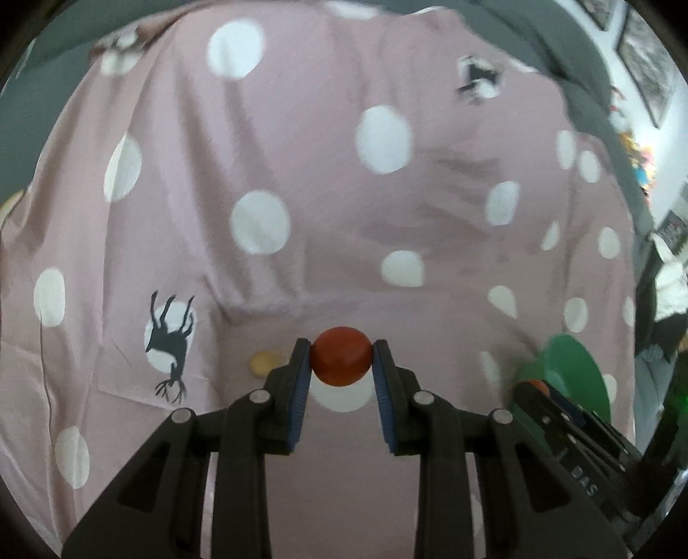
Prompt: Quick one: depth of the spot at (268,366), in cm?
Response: Approximately 22.0 cm

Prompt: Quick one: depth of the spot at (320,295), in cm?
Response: Approximately 27.0 cm

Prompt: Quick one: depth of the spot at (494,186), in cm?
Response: Approximately 29.3 cm

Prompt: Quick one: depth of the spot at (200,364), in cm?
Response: Approximately 18.8 cm

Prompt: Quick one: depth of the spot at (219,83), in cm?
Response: Approximately 18.7 cm

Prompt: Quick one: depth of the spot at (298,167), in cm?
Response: Approximately 25.8 cm

